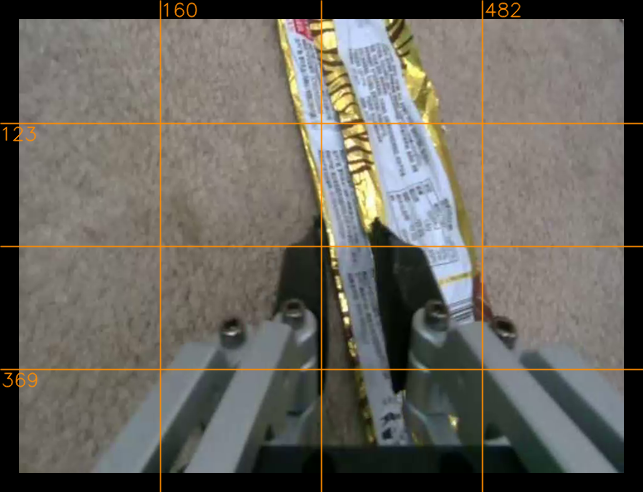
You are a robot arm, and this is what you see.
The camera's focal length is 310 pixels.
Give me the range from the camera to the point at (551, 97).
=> 18.0 centimetres
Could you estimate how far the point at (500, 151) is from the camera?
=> 16.5 centimetres
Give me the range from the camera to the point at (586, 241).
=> 16.3 centimetres
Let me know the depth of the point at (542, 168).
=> 16.6 centimetres
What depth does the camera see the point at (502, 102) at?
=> 17.1 centimetres
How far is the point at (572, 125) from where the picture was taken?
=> 17.7 centimetres
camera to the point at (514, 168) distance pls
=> 16.4 centimetres
